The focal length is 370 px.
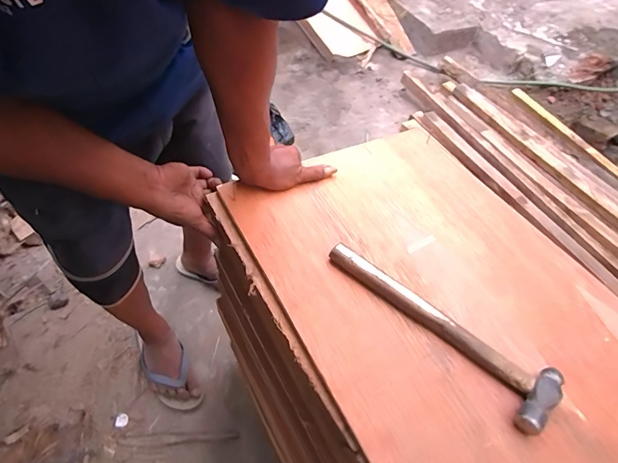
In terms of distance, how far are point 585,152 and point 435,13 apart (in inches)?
46.28

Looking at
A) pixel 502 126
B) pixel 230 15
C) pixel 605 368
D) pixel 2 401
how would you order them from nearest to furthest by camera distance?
pixel 230 15 → pixel 605 368 → pixel 2 401 → pixel 502 126

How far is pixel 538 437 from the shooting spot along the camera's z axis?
37.6 cm

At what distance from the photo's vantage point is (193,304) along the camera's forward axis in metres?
1.062

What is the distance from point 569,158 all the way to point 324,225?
1.368 meters

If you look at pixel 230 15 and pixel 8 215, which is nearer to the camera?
pixel 230 15

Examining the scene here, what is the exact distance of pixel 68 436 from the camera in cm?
81.4

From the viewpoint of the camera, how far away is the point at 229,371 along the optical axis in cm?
96.4

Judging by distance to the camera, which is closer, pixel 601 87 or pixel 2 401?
pixel 2 401

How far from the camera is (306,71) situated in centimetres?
179.1

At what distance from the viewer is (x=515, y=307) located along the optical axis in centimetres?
47.0

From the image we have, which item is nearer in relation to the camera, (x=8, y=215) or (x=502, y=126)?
(x=8, y=215)

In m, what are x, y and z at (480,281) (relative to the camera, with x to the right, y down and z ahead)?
(0.229, 0.066, 0.494)

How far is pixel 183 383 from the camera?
2.945ft

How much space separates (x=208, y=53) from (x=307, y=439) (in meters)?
0.498

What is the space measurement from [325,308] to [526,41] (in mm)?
2132

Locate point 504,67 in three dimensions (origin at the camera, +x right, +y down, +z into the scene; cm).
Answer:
(101.8, -85.8, 192.9)

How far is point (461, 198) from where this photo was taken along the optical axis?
0.597 m

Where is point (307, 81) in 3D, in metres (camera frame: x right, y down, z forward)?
(-0.006, -0.720, 1.772)

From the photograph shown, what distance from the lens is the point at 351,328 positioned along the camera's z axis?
439 millimetres

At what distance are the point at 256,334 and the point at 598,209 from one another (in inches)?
51.64

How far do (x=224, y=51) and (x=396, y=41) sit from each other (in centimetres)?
196.4

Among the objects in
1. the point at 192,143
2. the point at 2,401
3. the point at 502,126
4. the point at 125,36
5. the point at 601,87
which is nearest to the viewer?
the point at 125,36
